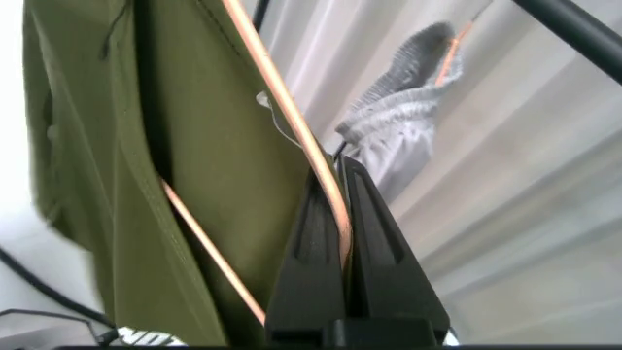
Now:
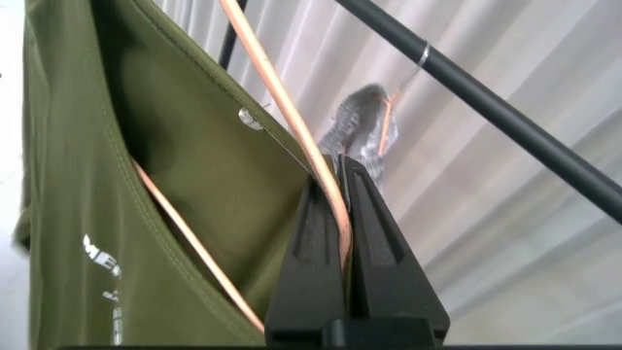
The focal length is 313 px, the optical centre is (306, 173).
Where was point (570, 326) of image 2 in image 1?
[610, 305]
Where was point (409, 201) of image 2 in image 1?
[445, 168]
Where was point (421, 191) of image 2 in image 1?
[459, 157]
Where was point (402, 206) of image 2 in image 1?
[437, 173]
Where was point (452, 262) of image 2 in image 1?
[486, 233]
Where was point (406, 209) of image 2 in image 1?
[441, 176]
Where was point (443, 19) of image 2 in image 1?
out of view
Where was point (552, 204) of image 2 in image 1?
[610, 177]
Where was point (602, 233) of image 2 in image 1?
out of view
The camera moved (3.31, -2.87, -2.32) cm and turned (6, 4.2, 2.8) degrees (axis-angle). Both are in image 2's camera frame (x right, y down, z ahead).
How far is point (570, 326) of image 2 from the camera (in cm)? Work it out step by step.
In image 1: (610, 305)
Lens distortion: too large to triangulate
Depth ≈ 87.8 cm
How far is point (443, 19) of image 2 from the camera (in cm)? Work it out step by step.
In image 1: out of view, so can't triangulate
Depth ≈ 91.7 cm
